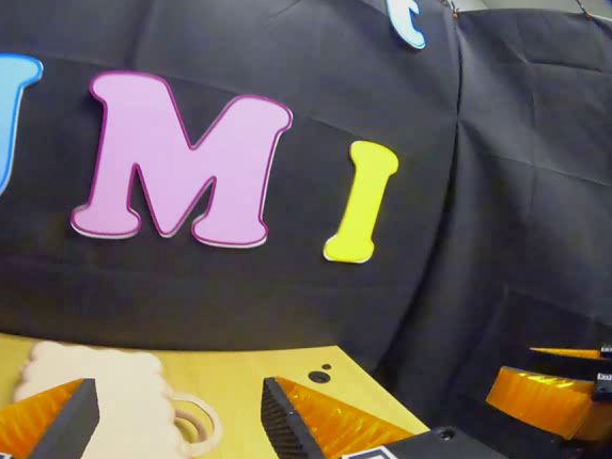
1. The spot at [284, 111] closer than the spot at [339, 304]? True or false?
true
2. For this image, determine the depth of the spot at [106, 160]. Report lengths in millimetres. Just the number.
470
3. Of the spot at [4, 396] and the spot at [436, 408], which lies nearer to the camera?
spot at [4, 396]
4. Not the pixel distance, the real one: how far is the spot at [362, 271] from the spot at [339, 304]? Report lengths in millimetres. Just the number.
113
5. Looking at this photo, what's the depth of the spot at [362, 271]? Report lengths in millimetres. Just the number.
883
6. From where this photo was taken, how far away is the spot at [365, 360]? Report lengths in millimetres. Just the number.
1055
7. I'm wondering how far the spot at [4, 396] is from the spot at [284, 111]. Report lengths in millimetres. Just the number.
824
